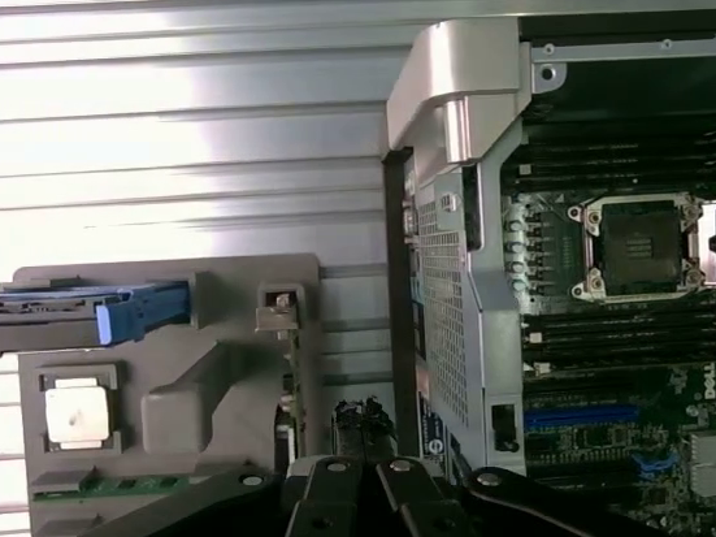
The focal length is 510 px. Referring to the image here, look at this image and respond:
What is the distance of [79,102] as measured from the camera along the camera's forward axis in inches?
14.14

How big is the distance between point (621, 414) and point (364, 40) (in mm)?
325

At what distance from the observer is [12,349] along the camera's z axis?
211 millimetres

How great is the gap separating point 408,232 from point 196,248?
0.15 m

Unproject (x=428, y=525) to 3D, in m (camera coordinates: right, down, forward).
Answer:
(0.011, 0.042, 0.083)

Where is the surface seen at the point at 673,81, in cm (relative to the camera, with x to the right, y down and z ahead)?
(16.3, -9.7, 27.0)

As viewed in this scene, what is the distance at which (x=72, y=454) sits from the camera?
0.35m

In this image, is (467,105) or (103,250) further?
(103,250)

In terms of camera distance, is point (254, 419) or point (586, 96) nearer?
point (586, 96)

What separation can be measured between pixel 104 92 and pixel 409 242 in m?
0.24

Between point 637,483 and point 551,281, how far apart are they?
0.530 feet

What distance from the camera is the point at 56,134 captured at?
0.36 m

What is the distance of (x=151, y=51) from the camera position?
361 mm

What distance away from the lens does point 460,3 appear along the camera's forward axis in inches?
14.90

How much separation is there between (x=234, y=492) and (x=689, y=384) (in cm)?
38.9

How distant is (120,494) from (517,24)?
0.36 meters

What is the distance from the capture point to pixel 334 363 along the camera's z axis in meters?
0.38

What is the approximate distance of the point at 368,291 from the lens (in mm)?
379

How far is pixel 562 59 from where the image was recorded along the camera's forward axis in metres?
0.21

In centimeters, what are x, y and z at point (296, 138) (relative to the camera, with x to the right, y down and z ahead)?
(-4.5, -9.4, 37.1)

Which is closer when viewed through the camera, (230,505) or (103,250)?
(230,505)

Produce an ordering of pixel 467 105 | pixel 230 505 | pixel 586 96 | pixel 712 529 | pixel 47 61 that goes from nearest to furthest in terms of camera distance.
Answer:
pixel 230 505
pixel 467 105
pixel 586 96
pixel 47 61
pixel 712 529

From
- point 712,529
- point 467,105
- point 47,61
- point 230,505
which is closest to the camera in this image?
point 230,505
